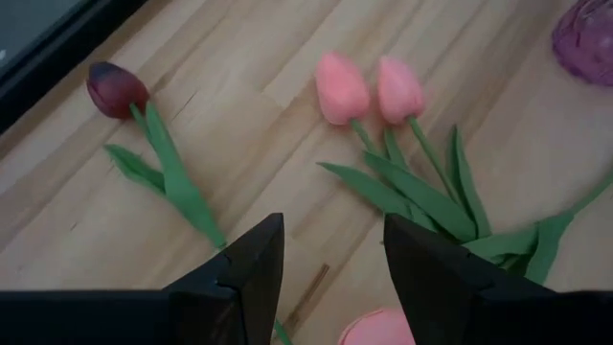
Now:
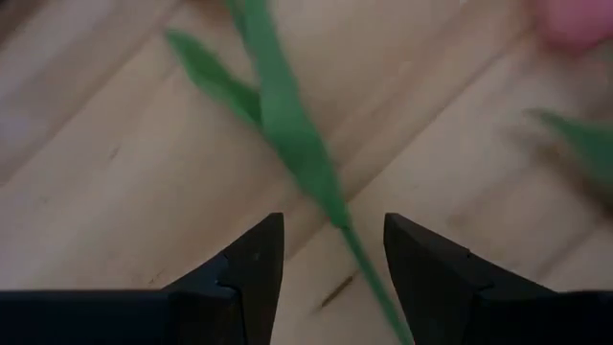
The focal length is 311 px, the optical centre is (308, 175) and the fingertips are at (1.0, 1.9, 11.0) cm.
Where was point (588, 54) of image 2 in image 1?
[351, 128]
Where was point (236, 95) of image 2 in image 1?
[152, 180]
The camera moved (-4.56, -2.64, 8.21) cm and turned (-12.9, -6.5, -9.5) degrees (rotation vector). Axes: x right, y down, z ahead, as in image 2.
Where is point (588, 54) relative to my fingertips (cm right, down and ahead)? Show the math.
Same point in image 1: (351, 128)
Lens distortion: small
Corrected for the turn = (351, 128) rotated by (12.9, 6.5, 9.5) degrees = (405, 62)
Disparity in x = 405 - 588 = -183 px
Pixels from centre = 405 - 308 = 97 px
Depth = (focal length * move right - pixels from centre * move ahead) / disparity = (311 * (-4.56) - 97 * 8.21) / (-183) = (-1418.16 - 796.37) / (-183) = -2214.53 / (-183) = 12.1 cm
Right of the camera = (x - centre x) * depth / focal length = (588 - 308) * 12.1 / 311 = 10.9 cm
Down from the camera = (y - centre y) * depth / focal length = (54 - 175) * 12.1 / 311 = -4.7 cm
Offset = (right, down, depth) - fingertips = (10.9, -4.7, 12.1) - (1.0, 1.9, 11.0) = (9.9, -6.6, 1.1) cm
Between the fingers? no
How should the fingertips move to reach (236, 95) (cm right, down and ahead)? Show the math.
Same point in image 1: (152, 180)
Lens distortion: small
Corrected for the turn = (152, 180) rotated by (12.9, 6.5, 9.5) degrees = (197, 88)
Disparity in x = 197 - 236 = -39 px
Pixels from centre = 197 - 308 = -111 px
Depth = (focal length * move right - pixels from centre * move ahead) / disparity = (311 * (-4.56) - (-111) * 8.21) / (-39) = (-1418.16 - (-911.31)) / (-39) = -506.85 / (-39) = 13.0 cm
Right of the camera = (x - centre x) * depth / focal length = (236 - 308) * 13.0 / 311 = -3.0 cm
Down from the camera = (y - centre y) * depth / focal length = (95 - 175) * 13.0 / 311 = -3.3 cm
Offset = (right, down, depth) - fingertips = (-3.0, -3.3, 13.0) - (1.0, 1.9, 11.0) = (-4.0, -5.2, 2.0) cm
Between the fingers? no
